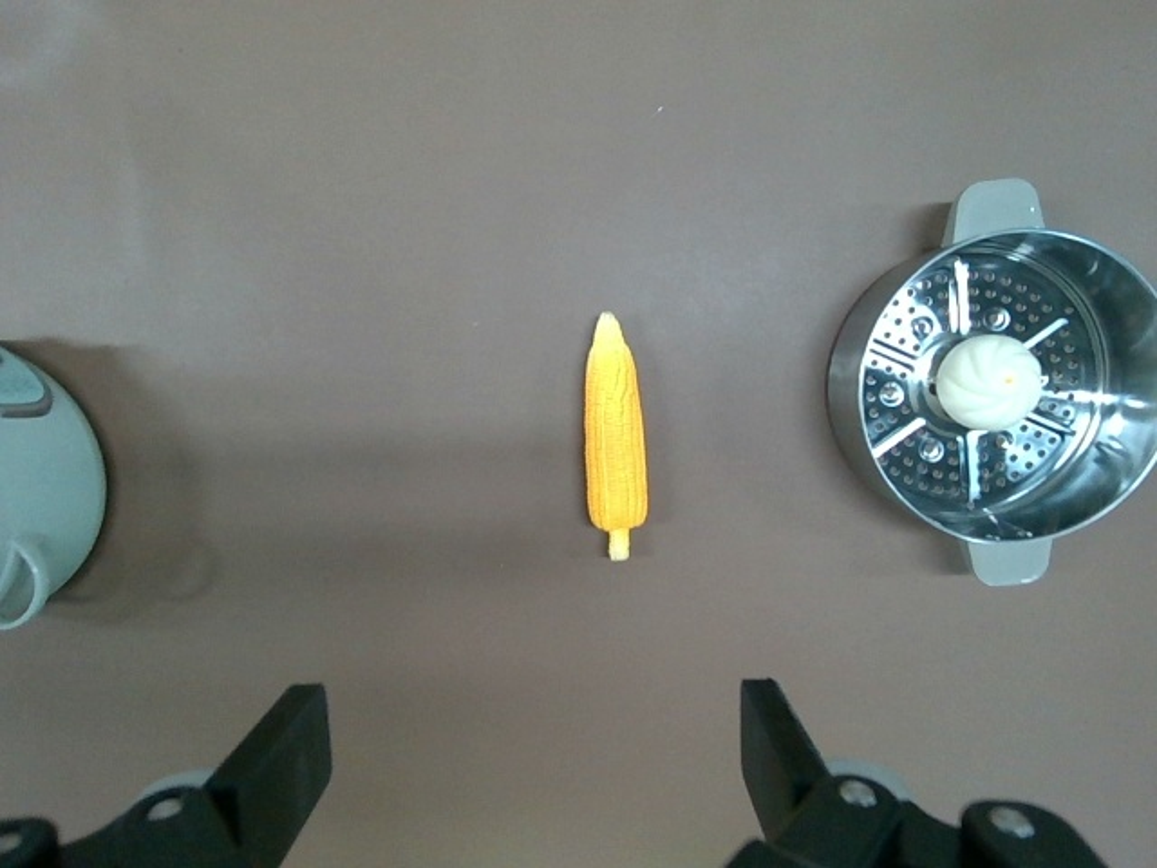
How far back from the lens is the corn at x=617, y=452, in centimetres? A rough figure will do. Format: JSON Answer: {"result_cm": 57}
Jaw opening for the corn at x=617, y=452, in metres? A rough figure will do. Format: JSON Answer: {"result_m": 0.05}
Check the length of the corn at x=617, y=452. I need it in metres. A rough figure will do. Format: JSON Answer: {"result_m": 0.21}
